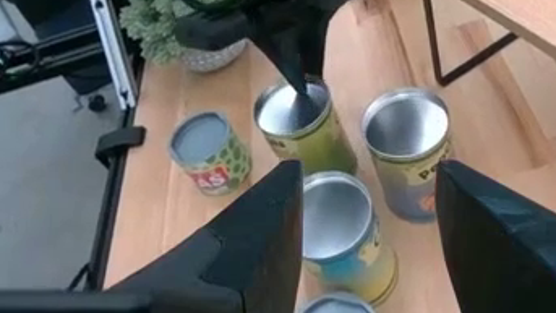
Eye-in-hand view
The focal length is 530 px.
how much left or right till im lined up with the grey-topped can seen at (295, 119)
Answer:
Left 0.04m
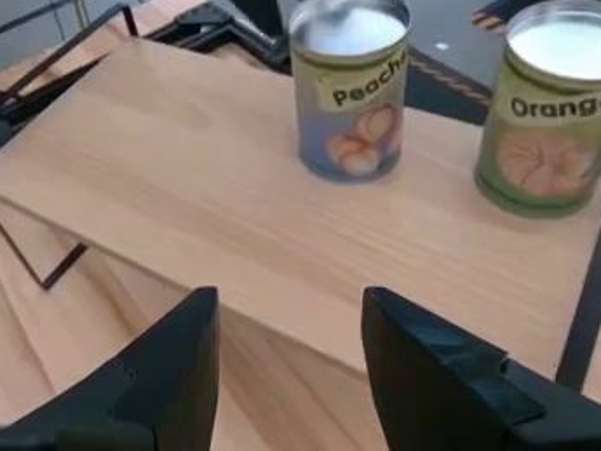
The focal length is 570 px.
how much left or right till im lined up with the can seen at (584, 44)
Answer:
Right 0.15m
